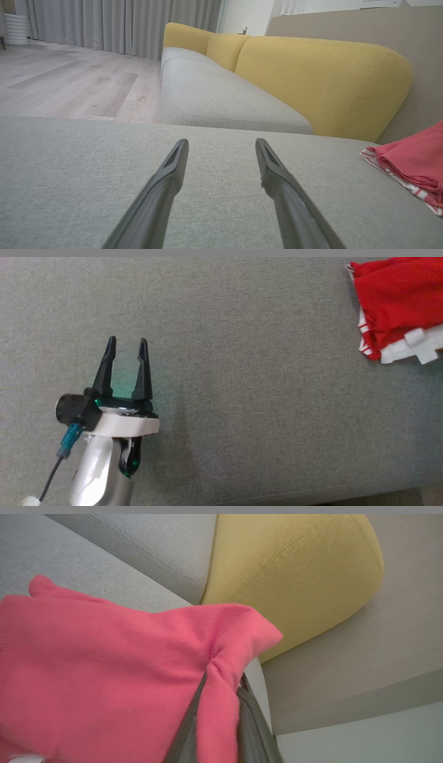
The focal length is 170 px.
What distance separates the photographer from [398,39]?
0.690 metres

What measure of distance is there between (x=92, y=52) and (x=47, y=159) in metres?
3.175

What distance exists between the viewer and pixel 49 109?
0.904 m

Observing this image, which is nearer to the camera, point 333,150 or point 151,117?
point 333,150

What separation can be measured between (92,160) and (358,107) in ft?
2.535

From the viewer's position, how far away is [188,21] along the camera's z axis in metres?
3.034

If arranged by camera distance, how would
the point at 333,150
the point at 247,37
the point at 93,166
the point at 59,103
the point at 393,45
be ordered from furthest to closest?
the point at 247,37
the point at 59,103
the point at 393,45
the point at 333,150
the point at 93,166

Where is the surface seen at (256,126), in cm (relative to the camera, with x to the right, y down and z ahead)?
(11.2, -1.5, 54.6)

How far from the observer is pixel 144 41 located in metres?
2.966

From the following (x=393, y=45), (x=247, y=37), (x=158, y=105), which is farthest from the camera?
(x=247, y=37)

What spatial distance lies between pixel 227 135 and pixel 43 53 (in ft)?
9.214

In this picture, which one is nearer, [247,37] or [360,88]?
[360,88]

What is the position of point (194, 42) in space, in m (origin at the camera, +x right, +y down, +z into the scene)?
(-0.383, -1.291, 2.433)

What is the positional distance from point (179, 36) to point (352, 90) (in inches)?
94.36

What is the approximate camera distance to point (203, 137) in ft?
0.979

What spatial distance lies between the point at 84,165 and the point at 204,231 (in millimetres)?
148

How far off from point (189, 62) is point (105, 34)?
2.561 m

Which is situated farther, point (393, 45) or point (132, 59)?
point (132, 59)

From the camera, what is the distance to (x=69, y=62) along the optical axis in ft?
5.953

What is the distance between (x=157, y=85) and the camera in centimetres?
175.7

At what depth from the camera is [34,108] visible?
882 mm

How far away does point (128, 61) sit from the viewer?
8.223 ft

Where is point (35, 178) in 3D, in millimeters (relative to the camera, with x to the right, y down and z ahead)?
(-177, 45, 152)
